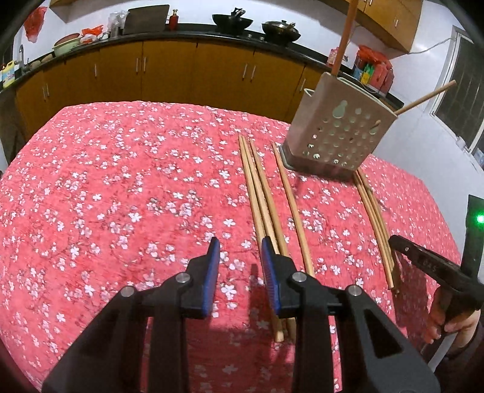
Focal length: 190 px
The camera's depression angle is 48 degrees.
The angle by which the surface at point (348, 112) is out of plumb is 6 degrees.
